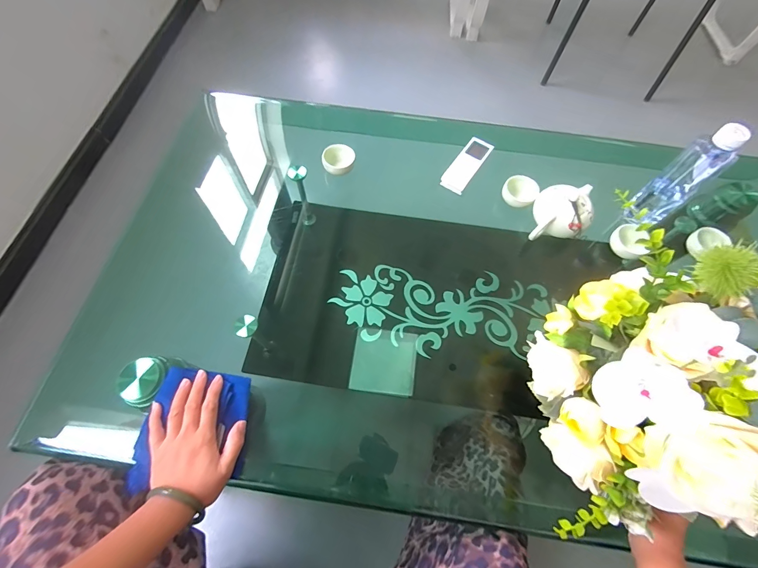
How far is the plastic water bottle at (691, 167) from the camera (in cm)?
52.0
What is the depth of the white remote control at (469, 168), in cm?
63.0
